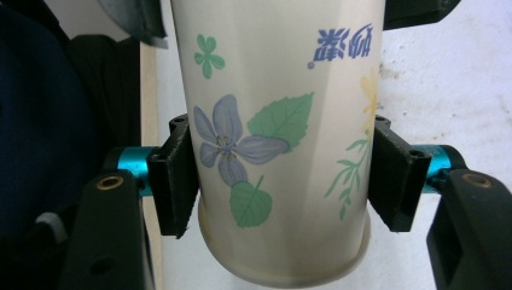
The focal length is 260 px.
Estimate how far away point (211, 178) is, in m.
0.081
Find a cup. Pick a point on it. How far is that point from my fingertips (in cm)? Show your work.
Where the fingertips would meet: at (276, 160), depth ≈ 11.2 cm
Cup: at (279, 57), depth ≈ 6.2 cm
Forward = object depth - fingertip depth = 6.2 - 11.2 = -5.0 cm
Right of the fingertips ≈ -0.3 cm
Down from the fingertips ≈ -2.7 cm
Total distance = √(forward² + right² + down²) = √((-5.0)² + (-0.3)² + (-2.7)²) = 5.7 cm
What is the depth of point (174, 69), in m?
0.201
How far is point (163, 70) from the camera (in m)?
0.200
